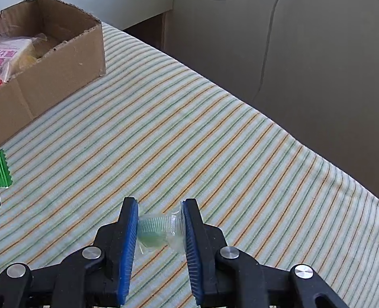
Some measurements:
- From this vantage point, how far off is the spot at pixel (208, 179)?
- Approximately 8.1 inches
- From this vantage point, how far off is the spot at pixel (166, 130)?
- Approximately 8.8 inches
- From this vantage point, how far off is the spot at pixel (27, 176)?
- Approximately 7.0 inches
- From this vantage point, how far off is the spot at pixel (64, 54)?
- Approximately 7.3 inches
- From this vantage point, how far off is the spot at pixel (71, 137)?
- Approximately 8.1 inches
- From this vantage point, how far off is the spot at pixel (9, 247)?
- Approximately 5.6 inches
